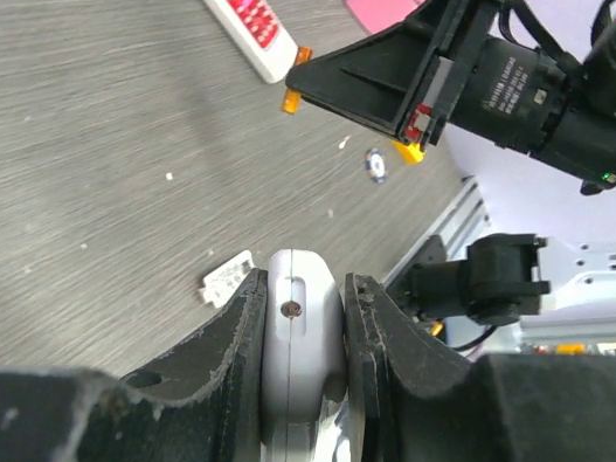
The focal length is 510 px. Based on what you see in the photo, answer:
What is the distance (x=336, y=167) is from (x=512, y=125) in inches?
9.98

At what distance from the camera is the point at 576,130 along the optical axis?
0.27m

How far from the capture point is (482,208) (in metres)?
0.83

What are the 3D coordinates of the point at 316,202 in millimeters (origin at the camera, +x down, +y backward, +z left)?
(-27, -483, -8)

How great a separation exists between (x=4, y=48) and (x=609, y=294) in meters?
0.51

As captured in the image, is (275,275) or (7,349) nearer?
(275,275)

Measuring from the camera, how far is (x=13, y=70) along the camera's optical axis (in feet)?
0.94

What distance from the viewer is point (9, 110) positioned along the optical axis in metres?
0.28

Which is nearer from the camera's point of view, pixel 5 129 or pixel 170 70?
pixel 5 129

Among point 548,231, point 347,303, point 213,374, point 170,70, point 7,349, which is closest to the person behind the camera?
point 213,374

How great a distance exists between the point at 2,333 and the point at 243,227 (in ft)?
0.61

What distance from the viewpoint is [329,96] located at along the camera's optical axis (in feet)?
1.01

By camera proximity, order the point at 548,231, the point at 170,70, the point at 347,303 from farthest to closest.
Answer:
the point at 548,231 > the point at 170,70 > the point at 347,303

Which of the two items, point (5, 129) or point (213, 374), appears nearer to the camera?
point (213, 374)

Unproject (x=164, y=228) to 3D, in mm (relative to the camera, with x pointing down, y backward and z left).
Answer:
(-2, -347, 97)

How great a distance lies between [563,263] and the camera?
474 millimetres

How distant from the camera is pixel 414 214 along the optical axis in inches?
25.16

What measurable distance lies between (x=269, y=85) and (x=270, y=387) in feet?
1.26

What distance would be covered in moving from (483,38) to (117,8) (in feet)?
0.80

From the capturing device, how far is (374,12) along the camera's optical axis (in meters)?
0.60

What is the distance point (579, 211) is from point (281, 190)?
1.757ft

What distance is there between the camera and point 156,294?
333 millimetres

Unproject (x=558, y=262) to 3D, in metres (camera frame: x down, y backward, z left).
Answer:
(0.030, -0.476, -0.240)
